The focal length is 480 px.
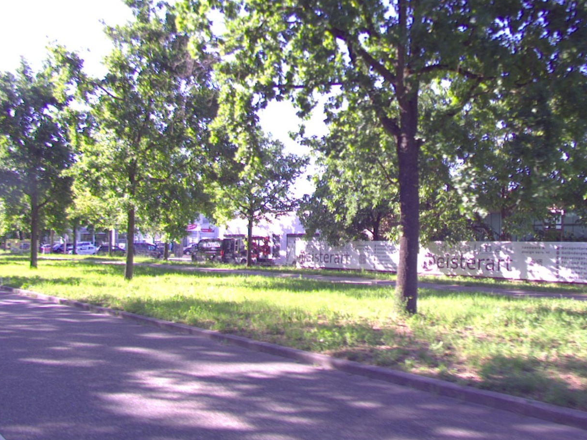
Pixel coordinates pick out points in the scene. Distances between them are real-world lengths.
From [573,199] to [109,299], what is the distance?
61.8 ft

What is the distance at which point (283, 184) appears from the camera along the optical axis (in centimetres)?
3143

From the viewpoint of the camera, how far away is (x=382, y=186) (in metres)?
20.2

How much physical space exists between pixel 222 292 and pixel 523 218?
49.1ft

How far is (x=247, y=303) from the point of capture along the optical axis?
1128 centimetres

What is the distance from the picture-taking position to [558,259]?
60.6 ft

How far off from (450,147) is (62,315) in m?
8.74

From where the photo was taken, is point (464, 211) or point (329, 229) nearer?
point (464, 211)

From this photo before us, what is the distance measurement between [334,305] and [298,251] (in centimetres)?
2075

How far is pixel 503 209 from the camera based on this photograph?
22677 millimetres

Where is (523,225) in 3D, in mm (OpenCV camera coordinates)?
(9356, 195, 18746)

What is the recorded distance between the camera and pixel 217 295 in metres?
13.8

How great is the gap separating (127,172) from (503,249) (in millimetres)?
15383

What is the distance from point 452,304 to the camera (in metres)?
10.1

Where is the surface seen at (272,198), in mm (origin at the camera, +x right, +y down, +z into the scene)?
(-1335, -1422, 33445)

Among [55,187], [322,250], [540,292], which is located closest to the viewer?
[540,292]

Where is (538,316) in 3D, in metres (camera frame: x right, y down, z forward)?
(4.48, 1.72, 8.36)

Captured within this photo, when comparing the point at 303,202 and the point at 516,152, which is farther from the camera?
the point at 303,202

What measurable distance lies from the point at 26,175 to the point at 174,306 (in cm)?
1740

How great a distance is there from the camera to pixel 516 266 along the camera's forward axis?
19.8 meters

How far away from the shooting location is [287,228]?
40.3 m

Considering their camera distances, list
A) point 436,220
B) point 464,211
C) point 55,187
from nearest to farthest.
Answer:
point 464,211
point 436,220
point 55,187
